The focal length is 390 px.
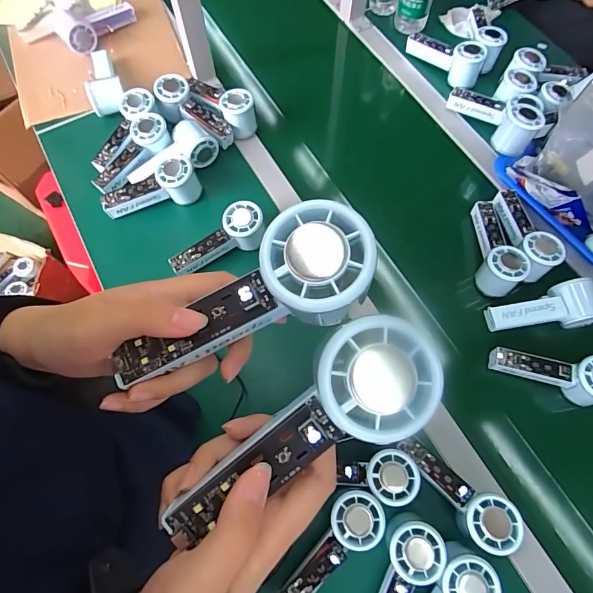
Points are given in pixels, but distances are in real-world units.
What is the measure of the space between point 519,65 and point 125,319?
2.633 ft

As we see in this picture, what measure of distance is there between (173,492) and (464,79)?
804mm

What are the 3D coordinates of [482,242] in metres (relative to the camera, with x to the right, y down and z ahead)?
(0.283, -0.083, 0.596)

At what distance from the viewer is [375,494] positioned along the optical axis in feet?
1.44

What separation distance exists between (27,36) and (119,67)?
0.20m

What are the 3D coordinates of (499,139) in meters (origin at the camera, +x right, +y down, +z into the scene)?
(0.331, -0.255, 0.639)

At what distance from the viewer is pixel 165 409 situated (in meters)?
0.42

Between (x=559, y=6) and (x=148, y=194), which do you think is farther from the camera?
(x=559, y=6)

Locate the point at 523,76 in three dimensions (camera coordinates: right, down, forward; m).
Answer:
(0.397, -0.385, 0.686)

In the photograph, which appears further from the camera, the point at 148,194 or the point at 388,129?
the point at 388,129

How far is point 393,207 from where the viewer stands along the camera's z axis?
116.4 cm

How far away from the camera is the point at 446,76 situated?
74.3cm

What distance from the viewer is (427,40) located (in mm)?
741

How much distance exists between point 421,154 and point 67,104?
2.640ft

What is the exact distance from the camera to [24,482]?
8.36 inches

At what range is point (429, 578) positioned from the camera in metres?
0.41

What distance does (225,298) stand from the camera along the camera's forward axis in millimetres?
211

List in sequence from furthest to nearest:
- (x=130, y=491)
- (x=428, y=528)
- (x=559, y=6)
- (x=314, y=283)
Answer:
(x=559, y=6), (x=428, y=528), (x=130, y=491), (x=314, y=283)

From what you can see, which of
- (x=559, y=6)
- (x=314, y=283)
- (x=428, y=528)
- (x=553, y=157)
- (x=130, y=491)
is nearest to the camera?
(x=314, y=283)

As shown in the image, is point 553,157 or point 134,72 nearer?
point 553,157

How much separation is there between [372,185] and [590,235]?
2.097ft

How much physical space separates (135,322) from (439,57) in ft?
2.58

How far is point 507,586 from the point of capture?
0.46m
